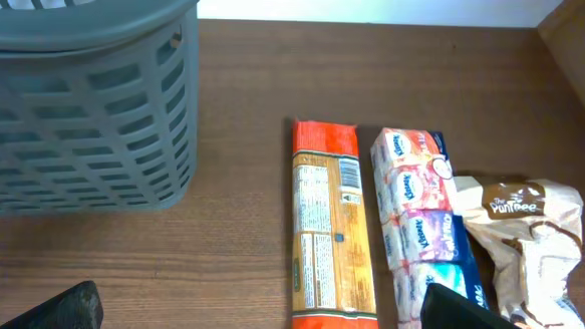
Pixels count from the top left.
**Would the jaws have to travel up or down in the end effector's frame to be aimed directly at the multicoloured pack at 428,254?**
down

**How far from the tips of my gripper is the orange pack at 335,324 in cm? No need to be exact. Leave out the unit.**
24

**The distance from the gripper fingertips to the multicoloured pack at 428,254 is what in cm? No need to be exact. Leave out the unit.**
28

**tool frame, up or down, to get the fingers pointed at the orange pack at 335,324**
down

